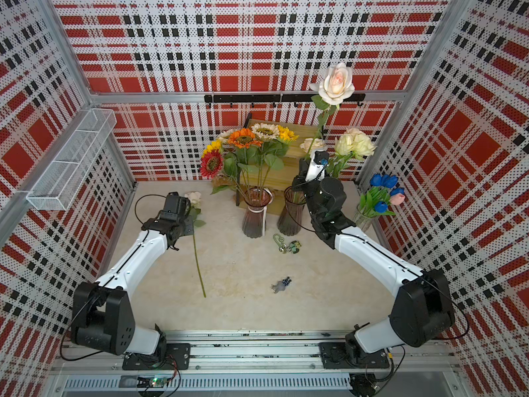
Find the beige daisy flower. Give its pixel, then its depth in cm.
(268, 133), 75.0 cm
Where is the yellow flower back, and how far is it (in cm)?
(216, 144), 75.4 cm
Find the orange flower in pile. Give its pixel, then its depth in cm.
(243, 139), 75.2 cm
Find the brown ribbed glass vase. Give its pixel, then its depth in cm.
(288, 224), 98.5 cm
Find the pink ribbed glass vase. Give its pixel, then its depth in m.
(257, 199), 0.942 m
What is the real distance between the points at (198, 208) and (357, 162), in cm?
81.2
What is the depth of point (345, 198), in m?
0.58
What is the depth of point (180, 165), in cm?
123.4
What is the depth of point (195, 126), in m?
1.05
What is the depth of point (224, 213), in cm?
110.4
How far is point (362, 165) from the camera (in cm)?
120.3
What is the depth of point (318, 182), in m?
0.69
